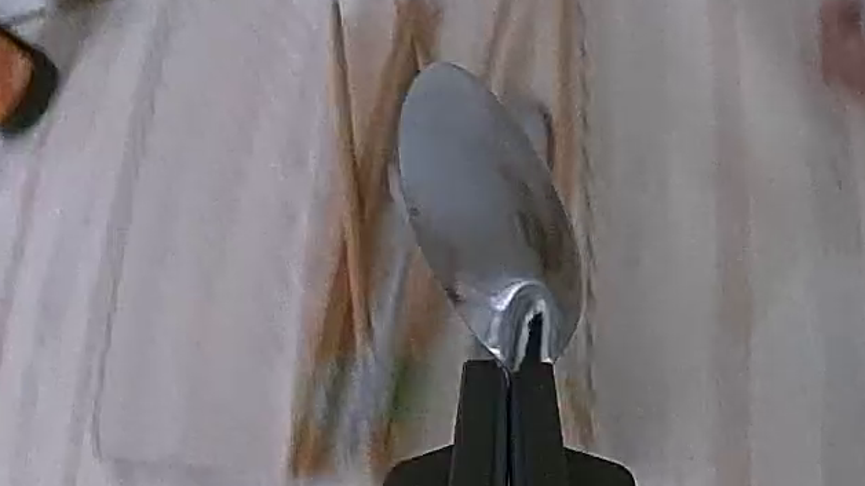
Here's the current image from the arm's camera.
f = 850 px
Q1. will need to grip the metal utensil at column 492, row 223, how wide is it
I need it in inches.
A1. ~1.0 inches

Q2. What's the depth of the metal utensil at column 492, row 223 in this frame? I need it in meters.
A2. ~0.139 meters

